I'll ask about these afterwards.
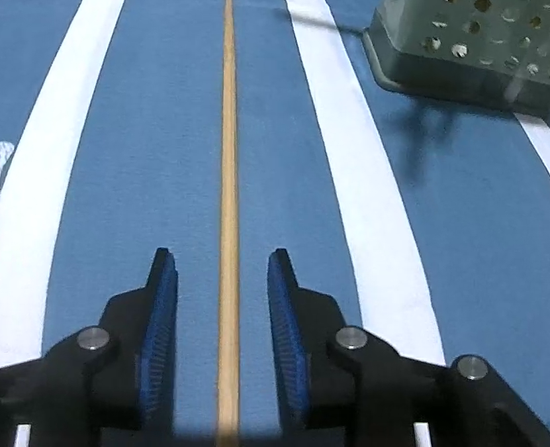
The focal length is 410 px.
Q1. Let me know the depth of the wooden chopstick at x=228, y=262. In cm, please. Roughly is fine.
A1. 14 centimeters.

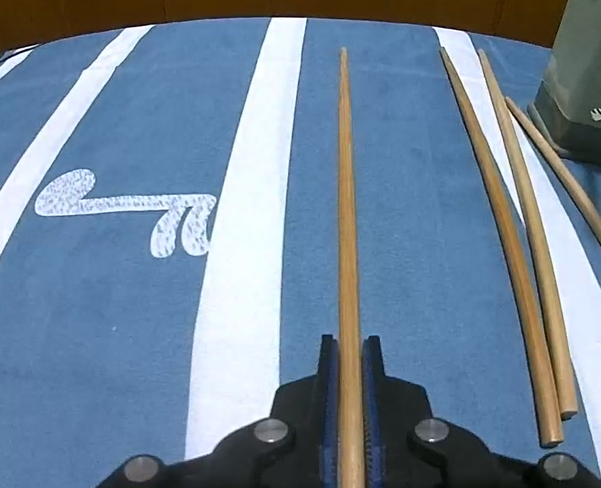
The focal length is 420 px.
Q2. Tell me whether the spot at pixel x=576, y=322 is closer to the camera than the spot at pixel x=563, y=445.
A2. No.

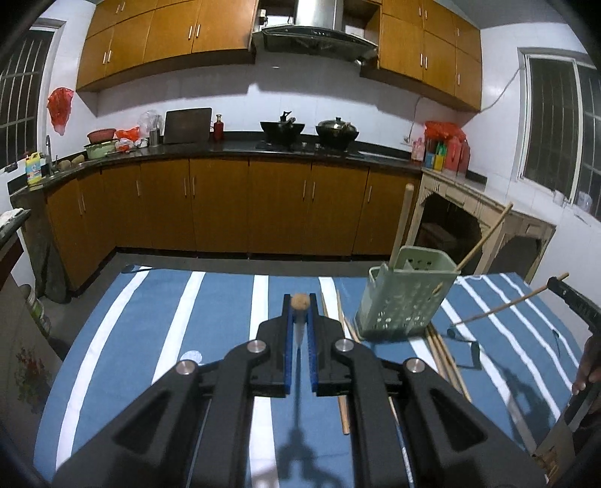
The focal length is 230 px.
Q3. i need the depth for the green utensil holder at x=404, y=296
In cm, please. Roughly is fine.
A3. 30 centimeters.

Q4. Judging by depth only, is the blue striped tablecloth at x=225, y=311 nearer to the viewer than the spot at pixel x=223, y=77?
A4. Yes.

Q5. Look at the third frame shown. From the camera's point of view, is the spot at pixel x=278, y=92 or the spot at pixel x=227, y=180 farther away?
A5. The spot at pixel x=278, y=92.

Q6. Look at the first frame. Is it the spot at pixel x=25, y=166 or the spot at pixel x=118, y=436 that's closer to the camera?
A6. The spot at pixel x=118, y=436.

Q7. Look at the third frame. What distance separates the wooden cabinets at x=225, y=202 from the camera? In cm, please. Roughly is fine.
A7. 142 centimeters.

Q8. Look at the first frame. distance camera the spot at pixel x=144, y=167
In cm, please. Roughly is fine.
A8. 15 centimeters.

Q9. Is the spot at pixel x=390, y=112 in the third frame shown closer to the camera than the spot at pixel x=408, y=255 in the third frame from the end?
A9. No.

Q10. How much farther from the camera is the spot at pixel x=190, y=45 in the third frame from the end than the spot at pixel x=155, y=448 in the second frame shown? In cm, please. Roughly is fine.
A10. 9 centimeters.

